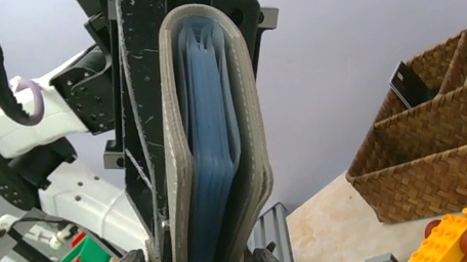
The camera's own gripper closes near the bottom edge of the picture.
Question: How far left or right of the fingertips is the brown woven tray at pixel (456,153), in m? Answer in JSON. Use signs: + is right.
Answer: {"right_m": 0.234}

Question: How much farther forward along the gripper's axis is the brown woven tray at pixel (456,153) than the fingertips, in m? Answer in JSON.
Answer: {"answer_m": 0.216}

